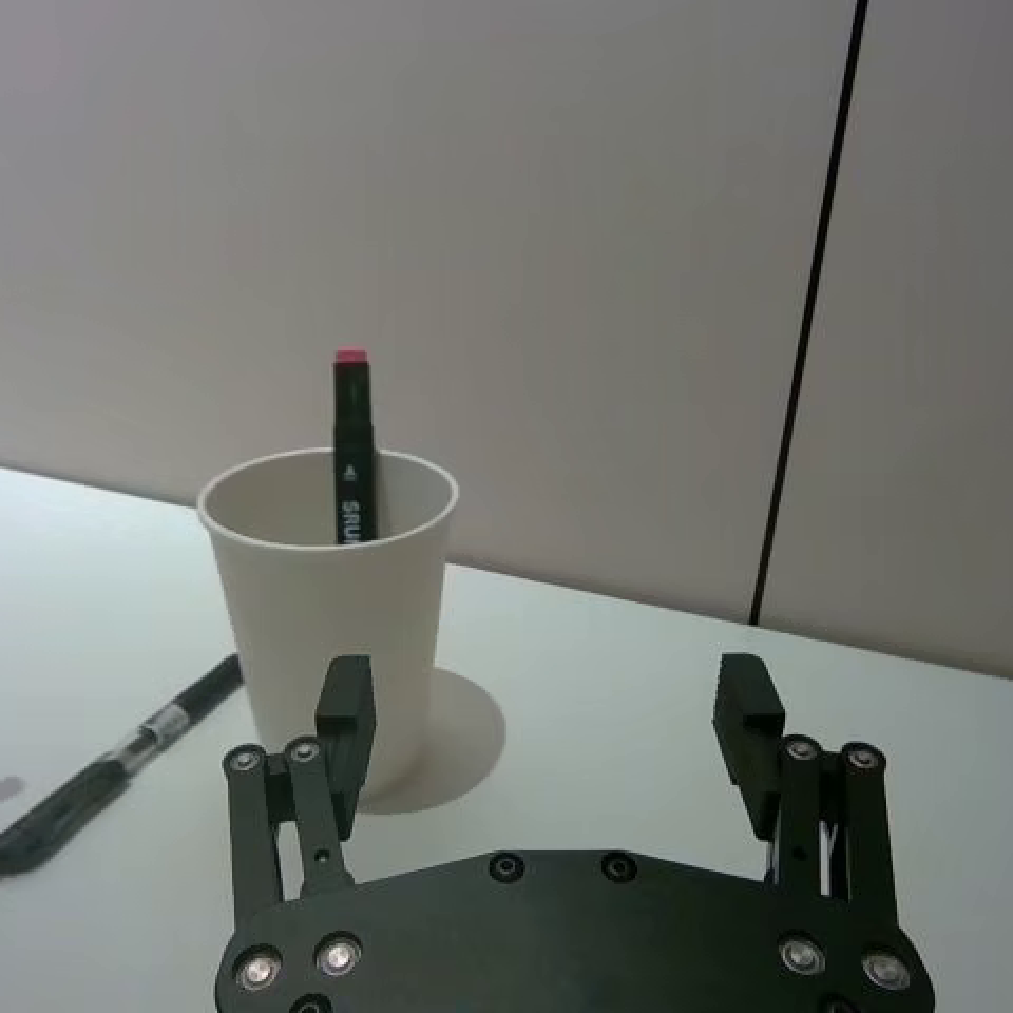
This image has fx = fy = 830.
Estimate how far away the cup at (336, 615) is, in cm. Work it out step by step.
True span ≈ 7.1 cm
Opposite edges: (225, 601), (435, 629)
Span in pixels = √((435 − 225)² + (629 − 601)²) = 212 px
Depth = focal length × true span / span in pixels = 830 × 7.1 / 212 = 27.8 cm
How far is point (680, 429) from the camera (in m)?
0.41
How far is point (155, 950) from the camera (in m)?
0.25
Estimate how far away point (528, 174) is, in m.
0.38
